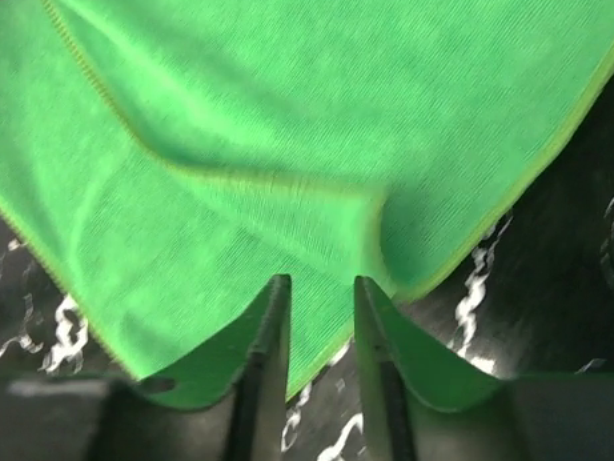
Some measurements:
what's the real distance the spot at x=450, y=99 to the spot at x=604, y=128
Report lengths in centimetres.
About 5.5 cm.

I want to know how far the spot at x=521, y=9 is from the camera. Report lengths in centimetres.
About 18.3 cm.

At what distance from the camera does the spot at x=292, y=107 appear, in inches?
About 8.6 in.

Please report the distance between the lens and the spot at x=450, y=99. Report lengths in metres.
About 0.200 m.

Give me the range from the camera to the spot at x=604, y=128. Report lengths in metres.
About 0.178 m.

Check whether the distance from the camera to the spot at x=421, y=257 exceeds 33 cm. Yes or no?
No.

